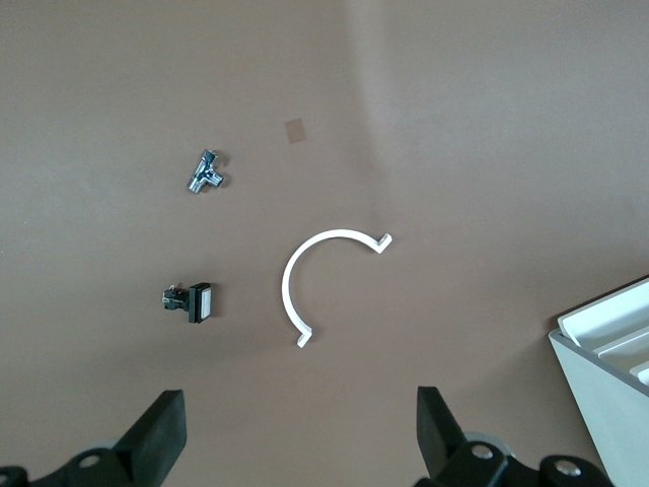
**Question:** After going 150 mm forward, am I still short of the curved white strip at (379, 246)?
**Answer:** Yep

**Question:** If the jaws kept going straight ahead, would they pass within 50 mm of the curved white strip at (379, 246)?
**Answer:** Nope

